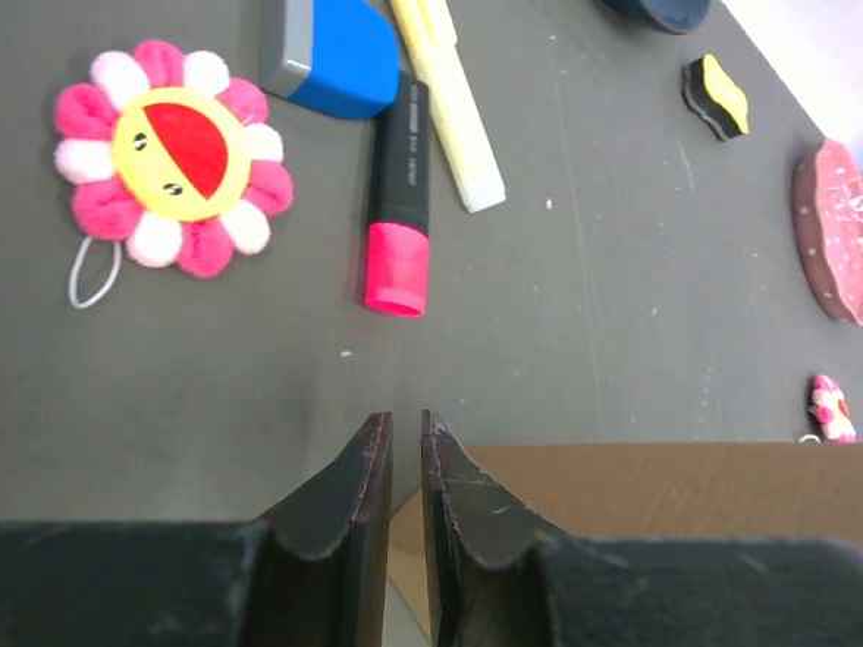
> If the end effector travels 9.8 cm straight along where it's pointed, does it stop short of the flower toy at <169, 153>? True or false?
false
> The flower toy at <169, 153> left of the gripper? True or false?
true
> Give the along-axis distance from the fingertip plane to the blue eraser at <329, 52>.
137 mm
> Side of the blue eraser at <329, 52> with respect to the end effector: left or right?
left
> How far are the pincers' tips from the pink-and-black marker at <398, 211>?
108 mm
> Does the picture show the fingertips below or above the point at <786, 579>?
above
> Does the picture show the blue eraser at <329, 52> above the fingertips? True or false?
true
